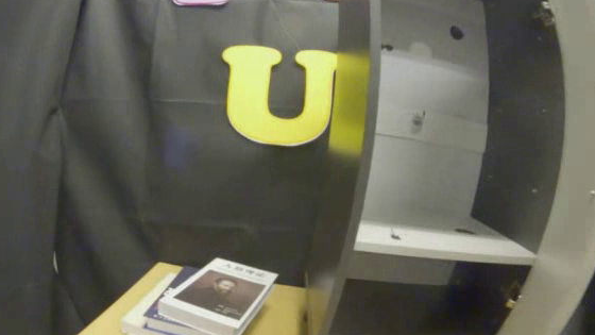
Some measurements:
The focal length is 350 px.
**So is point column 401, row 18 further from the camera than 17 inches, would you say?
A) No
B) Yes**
B)

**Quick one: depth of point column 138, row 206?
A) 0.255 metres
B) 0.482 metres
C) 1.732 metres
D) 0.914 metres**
D)

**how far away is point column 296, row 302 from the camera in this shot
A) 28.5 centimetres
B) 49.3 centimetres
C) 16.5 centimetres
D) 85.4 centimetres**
D)

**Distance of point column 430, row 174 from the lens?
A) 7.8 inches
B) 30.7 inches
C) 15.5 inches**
B)

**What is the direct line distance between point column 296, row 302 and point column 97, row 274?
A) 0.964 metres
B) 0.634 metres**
B)

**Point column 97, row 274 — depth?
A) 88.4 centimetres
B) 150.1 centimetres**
A)

